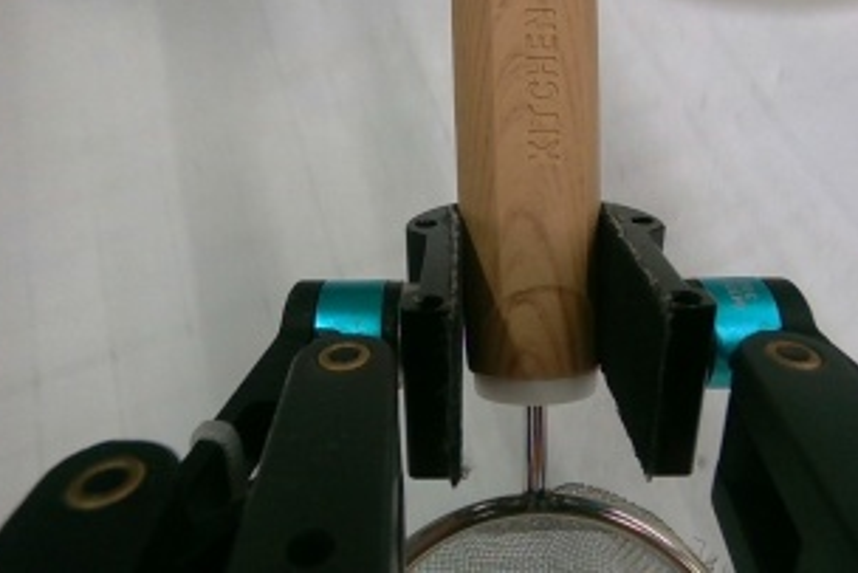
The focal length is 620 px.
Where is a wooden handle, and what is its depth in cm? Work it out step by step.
Location: (526, 21)
Endpoints: (458, 138), (596, 138)
Span in pixels = 596 - 458 = 138 px
True span ≈ 2.4 cm
Distance = focal length * true span / span in pixels = 620 * 2.4 / 138 = 10.8 cm
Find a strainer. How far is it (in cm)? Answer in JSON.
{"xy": [571, 526], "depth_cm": 9.3}
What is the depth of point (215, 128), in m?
0.216
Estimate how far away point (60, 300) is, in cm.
19.3
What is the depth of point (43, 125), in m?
0.222
